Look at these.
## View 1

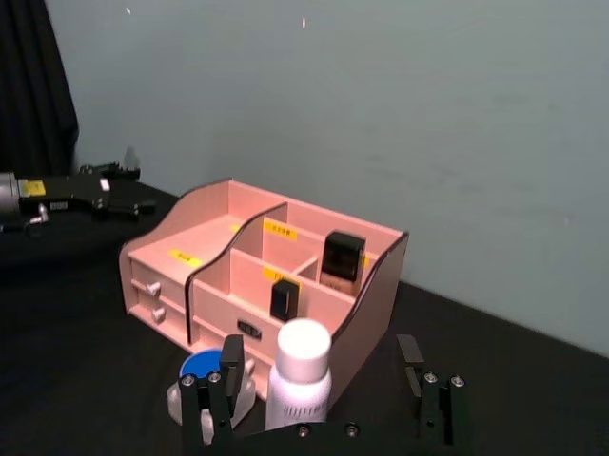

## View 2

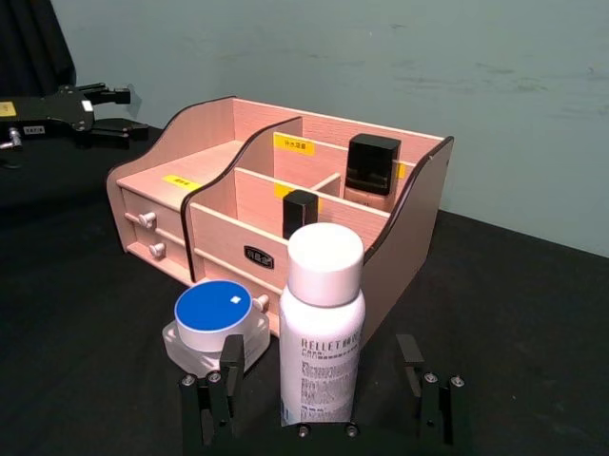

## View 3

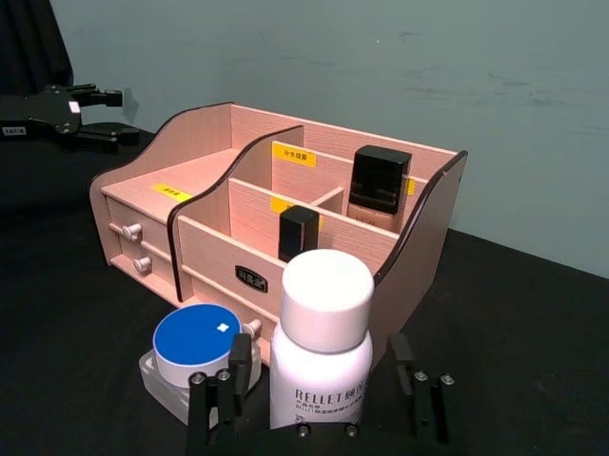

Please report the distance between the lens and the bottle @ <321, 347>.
approximately 128 millimetres

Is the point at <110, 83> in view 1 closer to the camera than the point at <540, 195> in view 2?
no

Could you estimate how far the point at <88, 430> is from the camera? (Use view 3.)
approximately 229 millimetres

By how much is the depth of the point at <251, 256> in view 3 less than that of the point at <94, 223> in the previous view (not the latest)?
208 millimetres

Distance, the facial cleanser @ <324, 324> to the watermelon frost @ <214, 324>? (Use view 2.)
approximately 103 millimetres

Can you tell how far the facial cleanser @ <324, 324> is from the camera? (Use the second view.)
approximately 171 millimetres

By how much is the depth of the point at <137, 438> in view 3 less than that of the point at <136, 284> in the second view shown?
136 millimetres

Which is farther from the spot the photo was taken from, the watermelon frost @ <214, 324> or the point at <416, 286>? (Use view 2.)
the point at <416, 286>

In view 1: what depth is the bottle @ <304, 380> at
approximately 237 millimetres

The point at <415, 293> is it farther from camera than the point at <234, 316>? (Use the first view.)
yes

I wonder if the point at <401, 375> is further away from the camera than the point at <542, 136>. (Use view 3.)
no

